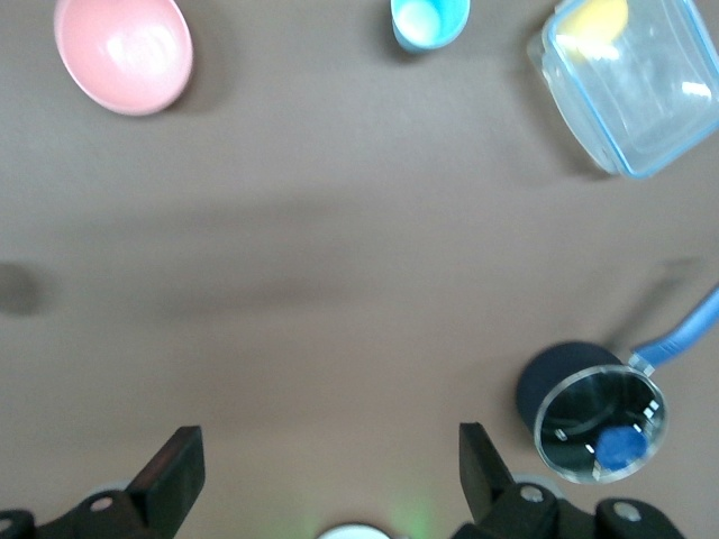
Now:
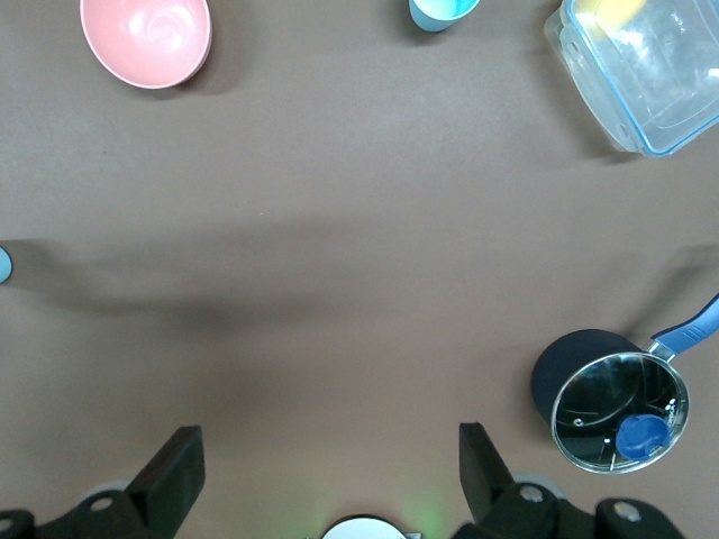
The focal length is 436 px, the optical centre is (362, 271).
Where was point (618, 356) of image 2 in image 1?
[600, 369]
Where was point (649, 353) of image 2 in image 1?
[630, 367]
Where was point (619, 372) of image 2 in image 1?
[601, 384]
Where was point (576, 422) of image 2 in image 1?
[558, 433]
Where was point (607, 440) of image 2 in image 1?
[589, 449]
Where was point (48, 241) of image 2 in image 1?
[31, 263]
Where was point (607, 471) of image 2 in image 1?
[588, 480]
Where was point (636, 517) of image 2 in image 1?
on the gripper
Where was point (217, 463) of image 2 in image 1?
[208, 477]
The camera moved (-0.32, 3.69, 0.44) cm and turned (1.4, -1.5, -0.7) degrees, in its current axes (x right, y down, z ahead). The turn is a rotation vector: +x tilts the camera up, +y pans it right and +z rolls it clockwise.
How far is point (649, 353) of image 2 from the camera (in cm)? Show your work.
In image 1: (630, 367)
Lens distortion: small
Without the rotation = (630, 367) rotated by (-1.4, 1.5, 0.7) degrees = (646, 383)
Shift in y = 383 − 353 = 30 px
Pixels from centre = 383 − 271 = 112 px
Depth = (focal length × move down − pixels from centre × move ahead) ÷ shift = (436 × 3.69 − 112 × 0.44) ÷ 30 = (1608.84 − 49.28) ÷ 30 = 1559.56 ÷ 30 = 52.0 cm
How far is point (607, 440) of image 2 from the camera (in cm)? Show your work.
In image 1: (589, 449)
Lens distortion: small
Without the rotation = (589, 449) rotated by (-1.4, 1.5, 0.7) degrees = (604, 467)
Shift in y = 467 − 440 = 27 px
Pixels from centre = 467 − 271 = 196 px
Depth = (focal length × move down − pixels from centre × move ahead) ÷ shift = (436 × 3.69 − 196 × 0.44) ÷ 27 = (1608.84 − 86.24) ÷ 27 = 1522.6 ÷ 27 = 56.4 cm
